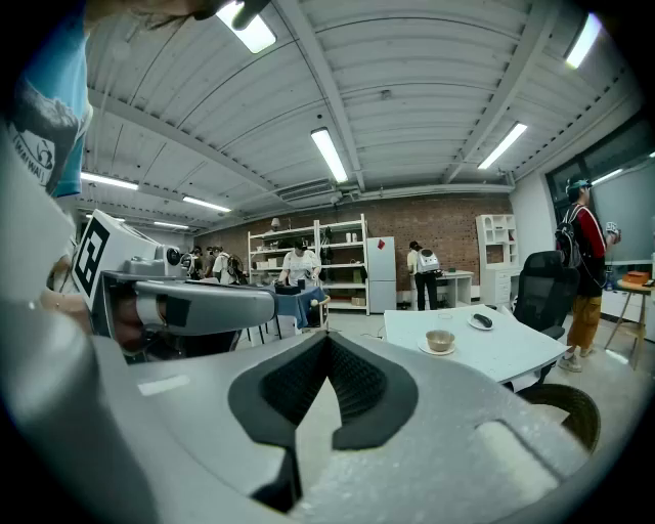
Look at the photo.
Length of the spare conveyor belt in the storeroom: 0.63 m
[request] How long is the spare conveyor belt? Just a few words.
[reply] 0.63 m
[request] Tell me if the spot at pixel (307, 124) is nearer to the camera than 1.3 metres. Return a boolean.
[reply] False
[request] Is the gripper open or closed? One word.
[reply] Open
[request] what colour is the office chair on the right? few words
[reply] Black
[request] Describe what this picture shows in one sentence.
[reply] A fisheye wrist-camera view of a large workshop-like room with a gripper in the foreground, a table holding a few items, shelving at the back and several people around.
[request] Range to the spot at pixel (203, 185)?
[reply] 2.71 metres.
